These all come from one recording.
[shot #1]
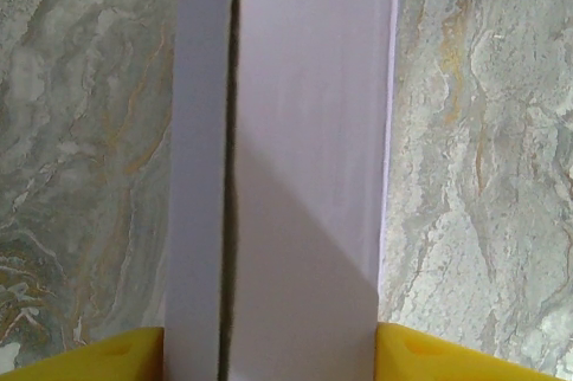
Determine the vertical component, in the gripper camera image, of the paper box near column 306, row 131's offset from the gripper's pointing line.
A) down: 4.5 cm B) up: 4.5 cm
B) up: 4.5 cm
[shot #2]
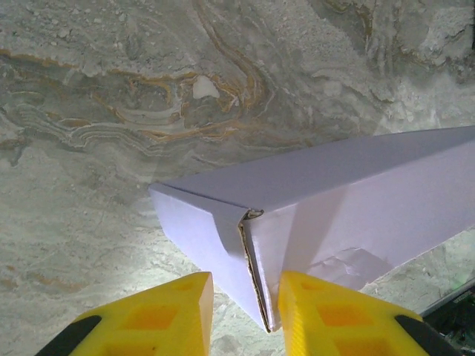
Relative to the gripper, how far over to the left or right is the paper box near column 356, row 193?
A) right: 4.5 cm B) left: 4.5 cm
A) right: 4.5 cm
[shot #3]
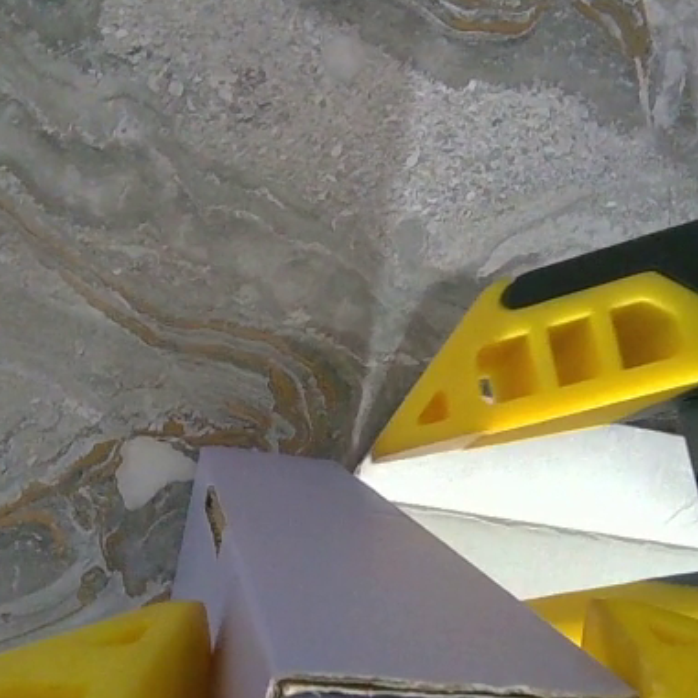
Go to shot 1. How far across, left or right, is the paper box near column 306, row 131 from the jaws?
Right: 0.6 cm
